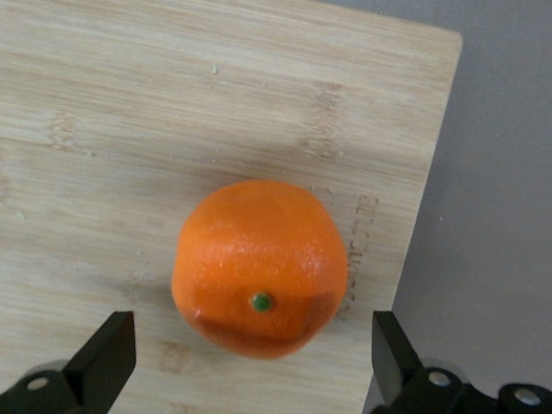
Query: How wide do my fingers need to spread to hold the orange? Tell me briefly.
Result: Roughly 7.0 cm.
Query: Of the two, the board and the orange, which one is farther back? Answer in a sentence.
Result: I think the board.
